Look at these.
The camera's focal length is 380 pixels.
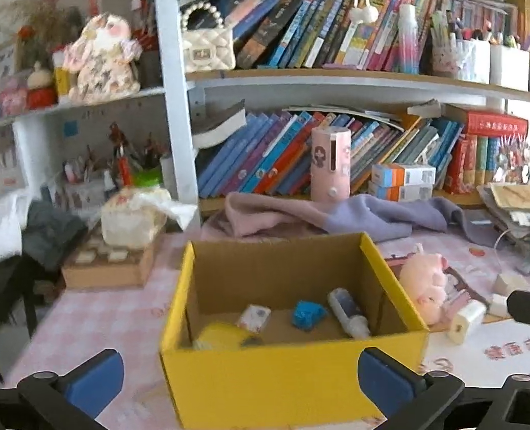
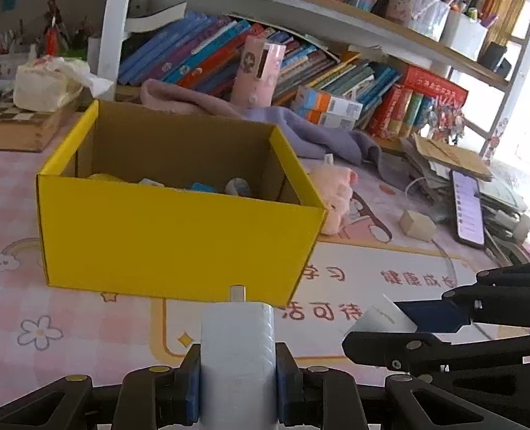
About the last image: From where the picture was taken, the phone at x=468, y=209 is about 0.663 metres away.
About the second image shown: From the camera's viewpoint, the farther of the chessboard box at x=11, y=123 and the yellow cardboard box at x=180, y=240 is the chessboard box.
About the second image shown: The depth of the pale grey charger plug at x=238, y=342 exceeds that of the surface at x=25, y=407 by 0.045 metres.
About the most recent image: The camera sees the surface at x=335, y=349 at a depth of 0.340 metres.
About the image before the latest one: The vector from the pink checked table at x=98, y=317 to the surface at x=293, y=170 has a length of 0.511 metres.
